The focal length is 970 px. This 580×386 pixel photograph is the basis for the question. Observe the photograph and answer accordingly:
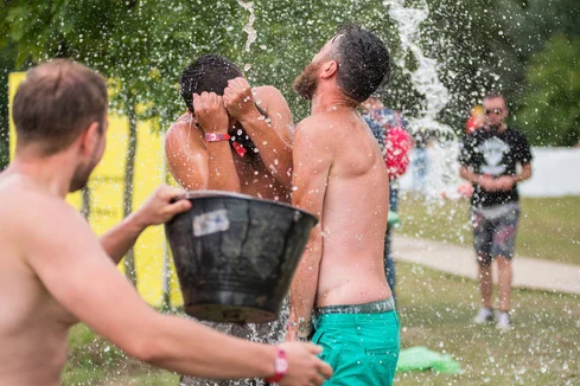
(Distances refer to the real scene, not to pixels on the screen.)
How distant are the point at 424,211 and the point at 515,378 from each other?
46.5 feet

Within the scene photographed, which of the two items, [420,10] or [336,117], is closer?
[336,117]

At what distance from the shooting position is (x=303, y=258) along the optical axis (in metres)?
3.22

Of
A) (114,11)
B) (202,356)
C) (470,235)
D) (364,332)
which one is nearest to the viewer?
(202,356)

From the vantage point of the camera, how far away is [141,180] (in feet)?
27.4

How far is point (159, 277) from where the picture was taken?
836cm

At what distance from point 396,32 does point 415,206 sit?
13.2m

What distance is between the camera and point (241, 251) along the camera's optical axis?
2258 millimetres

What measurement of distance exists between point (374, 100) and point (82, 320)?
5.62 meters

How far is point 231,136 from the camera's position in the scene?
12.1 feet

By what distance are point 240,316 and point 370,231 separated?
1.03 m

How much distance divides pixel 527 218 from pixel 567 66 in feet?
17.4

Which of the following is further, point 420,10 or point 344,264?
point 420,10

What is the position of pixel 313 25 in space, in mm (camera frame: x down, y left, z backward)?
(-1235, -174, -7107)

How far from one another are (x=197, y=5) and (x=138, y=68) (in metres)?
0.71

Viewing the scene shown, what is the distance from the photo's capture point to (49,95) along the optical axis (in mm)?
2097

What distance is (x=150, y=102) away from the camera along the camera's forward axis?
7419 millimetres

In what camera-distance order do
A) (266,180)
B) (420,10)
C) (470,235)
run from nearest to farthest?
(266,180)
(420,10)
(470,235)

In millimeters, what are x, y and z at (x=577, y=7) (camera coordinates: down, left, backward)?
(-4262, -6589, -22300)

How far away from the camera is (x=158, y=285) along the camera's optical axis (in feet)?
27.4

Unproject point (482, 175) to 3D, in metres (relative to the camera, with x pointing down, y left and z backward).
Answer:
(-0.15, -1.64, -8.26)

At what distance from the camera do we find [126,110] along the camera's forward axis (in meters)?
7.86

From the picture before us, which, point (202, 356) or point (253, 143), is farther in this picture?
point (253, 143)
